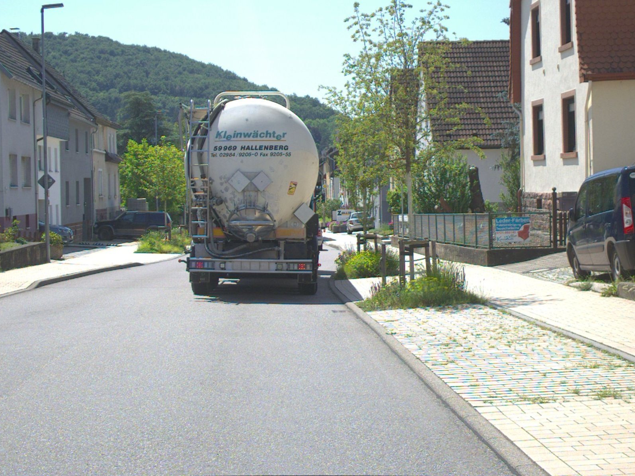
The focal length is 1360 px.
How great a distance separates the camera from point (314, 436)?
9.37m

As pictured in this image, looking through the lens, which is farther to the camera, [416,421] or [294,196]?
[294,196]

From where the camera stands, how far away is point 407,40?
21973mm

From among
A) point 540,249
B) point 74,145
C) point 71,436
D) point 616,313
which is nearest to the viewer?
point 71,436

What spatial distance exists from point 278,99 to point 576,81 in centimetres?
1345

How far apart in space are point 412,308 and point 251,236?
15.4 feet

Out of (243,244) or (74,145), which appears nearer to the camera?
(243,244)

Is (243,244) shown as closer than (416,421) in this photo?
No

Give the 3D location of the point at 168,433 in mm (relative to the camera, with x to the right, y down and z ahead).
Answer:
(-1024, 1341, 9361)

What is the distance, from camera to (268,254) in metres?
24.9

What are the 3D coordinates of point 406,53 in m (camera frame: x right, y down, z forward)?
(1.44, -2.95, 21.90)

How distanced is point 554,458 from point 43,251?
3357cm

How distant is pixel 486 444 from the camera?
9021mm

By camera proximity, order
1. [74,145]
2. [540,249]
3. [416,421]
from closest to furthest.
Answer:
1. [416,421]
2. [540,249]
3. [74,145]

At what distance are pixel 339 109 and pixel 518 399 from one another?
79.9ft

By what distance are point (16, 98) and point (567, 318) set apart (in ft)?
129

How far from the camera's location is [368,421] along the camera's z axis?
10021mm

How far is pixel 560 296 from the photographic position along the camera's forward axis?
21763 mm

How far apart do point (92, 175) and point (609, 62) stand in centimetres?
4600

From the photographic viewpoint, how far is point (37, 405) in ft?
34.9

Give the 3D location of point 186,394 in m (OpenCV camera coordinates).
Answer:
(-1.09, 1.30, 11.36)

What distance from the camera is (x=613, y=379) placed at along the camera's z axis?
1192 centimetres

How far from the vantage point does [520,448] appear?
8721 millimetres
